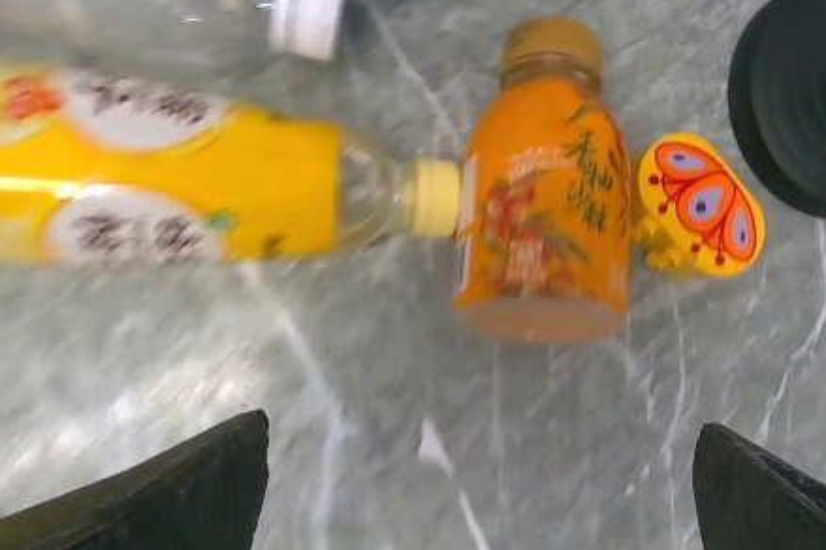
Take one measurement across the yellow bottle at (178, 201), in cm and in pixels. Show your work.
Real size: about 5.5 cm
Edge pixels: (175, 260), (186, 93)
Size in pixels = sqrt((186 - 175)^2 + (260 - 93)^2) = 167 px
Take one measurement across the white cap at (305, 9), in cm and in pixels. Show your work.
Real size: about 2.3 cm
Edge pixels: (273, 3), (341, 17)
Size in pixels = sqrt((341 - 273)^2 + (17 - 3)^2) = 69 px
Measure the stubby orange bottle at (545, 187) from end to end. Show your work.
Real size: about 12.2 cm
Edge pixels: (541, 341), (550, 17)
Size in pixels = sqrt((550 - 541)^2 + (341 - 17)^2) = 324 px
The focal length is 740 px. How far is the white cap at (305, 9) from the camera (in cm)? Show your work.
Distance from the camera = focal length * real size / size in pixels = 740 * 2.3 / 69 = 24.7 cm
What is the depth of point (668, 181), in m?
0.29
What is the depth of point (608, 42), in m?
0.32
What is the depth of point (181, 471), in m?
0.11
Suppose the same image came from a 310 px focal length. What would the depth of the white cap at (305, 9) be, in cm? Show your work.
Distance from the camera = focal length * real size / size in pixels = 310 * 2.3 / 69 = 10.3 cm
